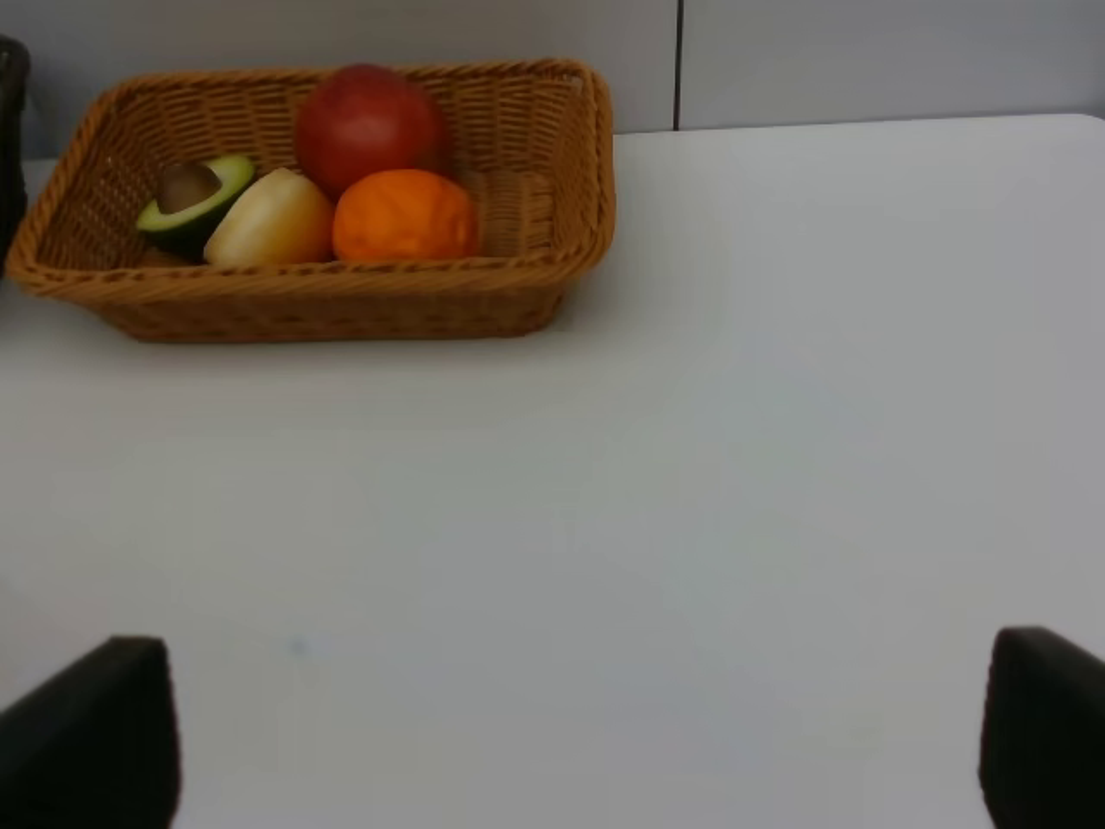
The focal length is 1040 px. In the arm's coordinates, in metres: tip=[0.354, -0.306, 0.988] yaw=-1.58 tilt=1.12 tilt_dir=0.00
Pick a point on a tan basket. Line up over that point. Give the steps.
Tan basket: at (313, 315)
Going straight down, the gripper lands: below the picture
Error right in the picture ≈ -0.124 m
Error up in the picture ≈ 0.319 m
Picture right, in the arm's axes = (cos(yaw), sin(yaw)) = (cos(-1.58), sin(-1.58)) = (-0.009, -1.000)
Picture up, in the arm's axes = (-sin(yaw), cos(yaw)) = (1.000, -0.009)
Move = error right × picture right + error up × picture up = -0.124 × (-0.009, -1.000) + 0.319 × (1.000, -0.009) = (0.320, 0.121) m
Goal = tip + move = (0.354, -0.306) + (0.320, 0.121) = (0.674, -0.185) m
Distance to move = √(0.320² + 0.121²) = 0.342 m
Lined up before moving (within 0.02 m)? 0.342 ≥ 0.02, so no
